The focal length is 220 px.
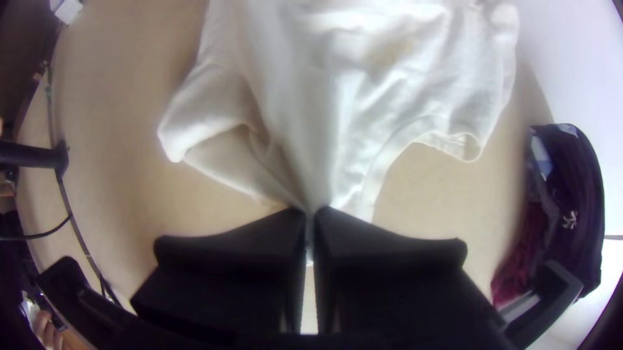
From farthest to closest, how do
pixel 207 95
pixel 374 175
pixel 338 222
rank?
pixel 374 175
pixel 207 95
pixel 338 222

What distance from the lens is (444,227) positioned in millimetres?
192

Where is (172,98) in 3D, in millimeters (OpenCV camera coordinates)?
(-137, -50, 184)

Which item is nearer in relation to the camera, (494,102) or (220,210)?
(220,210)

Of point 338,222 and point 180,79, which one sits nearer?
point 338,222

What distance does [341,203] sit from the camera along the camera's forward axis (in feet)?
0.57

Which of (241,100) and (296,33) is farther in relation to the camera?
(296,33)

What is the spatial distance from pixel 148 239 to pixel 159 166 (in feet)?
0.26

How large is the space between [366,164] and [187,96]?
0.15 m

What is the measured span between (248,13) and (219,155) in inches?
5.03

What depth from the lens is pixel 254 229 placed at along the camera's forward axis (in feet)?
0.20

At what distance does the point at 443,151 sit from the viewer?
0.20 m

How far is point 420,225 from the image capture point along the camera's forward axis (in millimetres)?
190

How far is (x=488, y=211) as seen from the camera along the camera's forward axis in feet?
0.65

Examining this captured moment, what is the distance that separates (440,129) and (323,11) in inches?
6.36

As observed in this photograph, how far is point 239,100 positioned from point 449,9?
283 millimetres

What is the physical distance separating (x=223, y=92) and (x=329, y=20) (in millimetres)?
117

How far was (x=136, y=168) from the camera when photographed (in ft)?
0.57

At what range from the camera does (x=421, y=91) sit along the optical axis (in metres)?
0.18

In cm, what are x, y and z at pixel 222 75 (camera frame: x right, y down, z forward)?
(-7.0, -5.7, 15.8)

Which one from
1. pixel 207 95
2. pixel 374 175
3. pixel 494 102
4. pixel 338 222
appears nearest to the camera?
pixel 338 222

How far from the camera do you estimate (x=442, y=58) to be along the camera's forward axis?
198mm

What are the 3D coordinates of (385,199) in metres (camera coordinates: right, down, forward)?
(0.066, 0.046, 0.190)
